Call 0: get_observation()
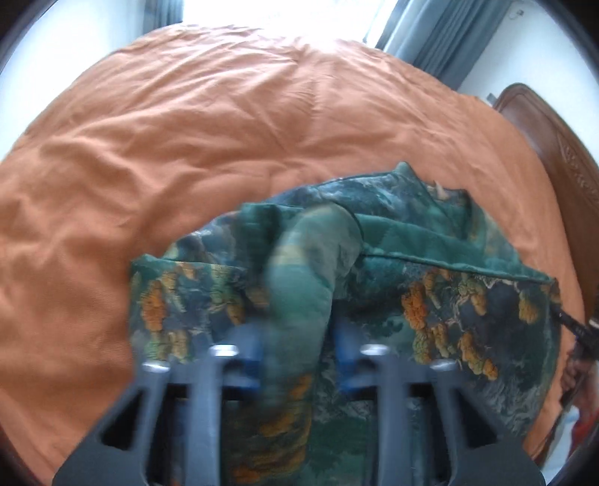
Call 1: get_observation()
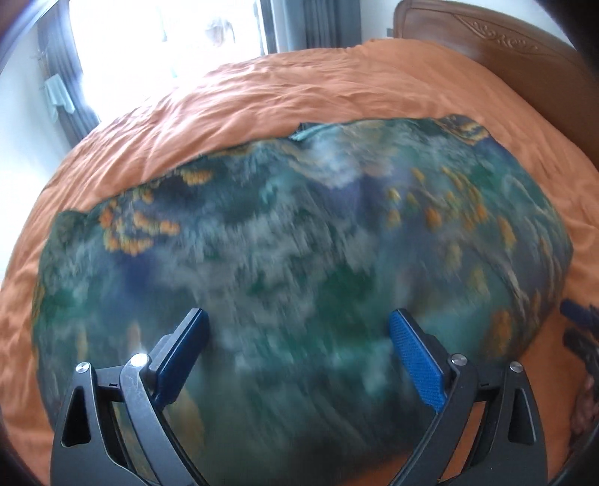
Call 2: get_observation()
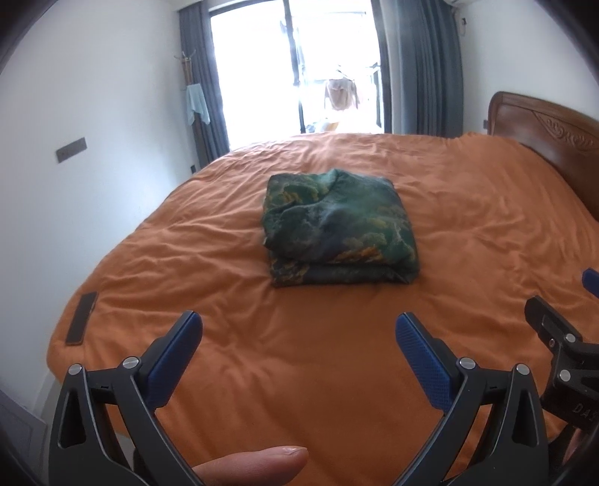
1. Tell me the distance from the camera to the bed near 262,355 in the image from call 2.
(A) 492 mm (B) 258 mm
B
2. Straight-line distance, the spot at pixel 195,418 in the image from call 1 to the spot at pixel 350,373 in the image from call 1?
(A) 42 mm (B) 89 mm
B
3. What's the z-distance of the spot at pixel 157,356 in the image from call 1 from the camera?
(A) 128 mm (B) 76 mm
B
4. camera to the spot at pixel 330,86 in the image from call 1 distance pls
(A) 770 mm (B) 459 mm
B
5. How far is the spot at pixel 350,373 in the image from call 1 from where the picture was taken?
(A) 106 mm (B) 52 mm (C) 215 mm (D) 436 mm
A
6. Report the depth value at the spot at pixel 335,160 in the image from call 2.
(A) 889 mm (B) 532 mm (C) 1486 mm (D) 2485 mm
A
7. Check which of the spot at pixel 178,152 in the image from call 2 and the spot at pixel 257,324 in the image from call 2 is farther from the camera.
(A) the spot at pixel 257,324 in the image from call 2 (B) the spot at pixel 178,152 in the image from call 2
B
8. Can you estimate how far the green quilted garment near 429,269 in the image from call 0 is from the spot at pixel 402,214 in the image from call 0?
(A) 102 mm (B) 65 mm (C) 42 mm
B
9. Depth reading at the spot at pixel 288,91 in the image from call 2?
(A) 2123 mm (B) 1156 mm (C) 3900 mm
A
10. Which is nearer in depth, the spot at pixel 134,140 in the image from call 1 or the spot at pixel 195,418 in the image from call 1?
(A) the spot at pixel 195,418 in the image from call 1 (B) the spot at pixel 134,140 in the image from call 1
A
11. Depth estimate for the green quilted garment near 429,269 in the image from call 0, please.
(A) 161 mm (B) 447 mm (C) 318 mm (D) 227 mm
A
